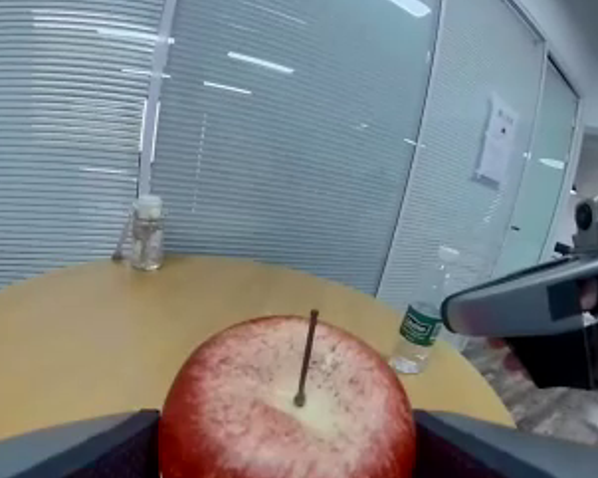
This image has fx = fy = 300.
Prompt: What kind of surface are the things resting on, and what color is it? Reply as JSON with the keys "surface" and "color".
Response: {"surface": "table", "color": "light brown"}

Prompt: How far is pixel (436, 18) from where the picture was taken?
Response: Maybe 1.194 m.

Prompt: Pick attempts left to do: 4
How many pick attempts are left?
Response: 4 pick attempts

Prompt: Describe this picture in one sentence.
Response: A red apple is close to the camera between the gripper's fingers, with a round wooden table, two clear bottles and glass walls with blinds behind it.

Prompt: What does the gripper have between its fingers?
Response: A red apple

